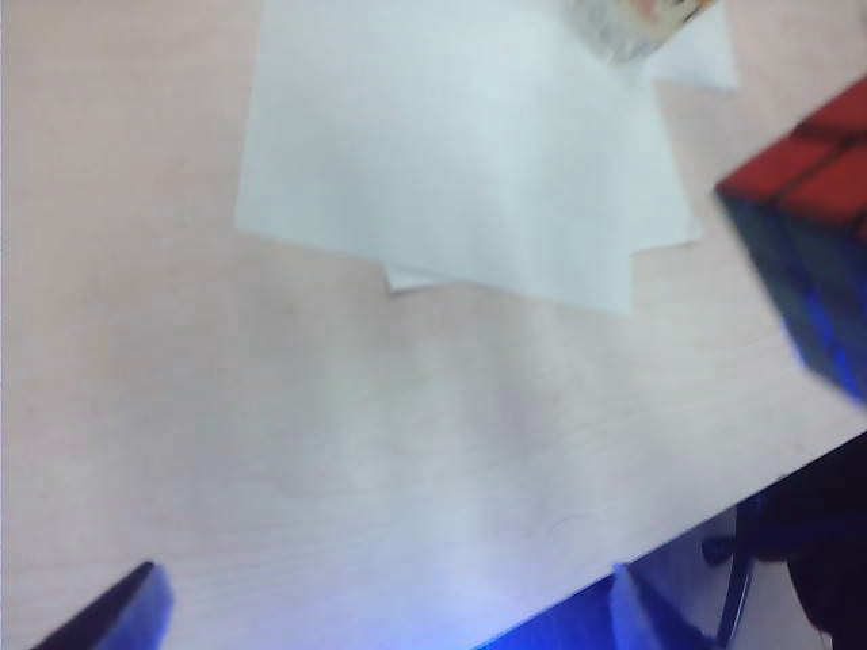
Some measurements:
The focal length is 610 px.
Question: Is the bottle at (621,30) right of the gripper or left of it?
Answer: right

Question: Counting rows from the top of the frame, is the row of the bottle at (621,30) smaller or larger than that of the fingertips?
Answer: smaller

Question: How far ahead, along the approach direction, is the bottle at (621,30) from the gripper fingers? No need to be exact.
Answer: 0.32 m

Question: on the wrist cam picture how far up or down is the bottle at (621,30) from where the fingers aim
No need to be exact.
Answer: up 0.06 m

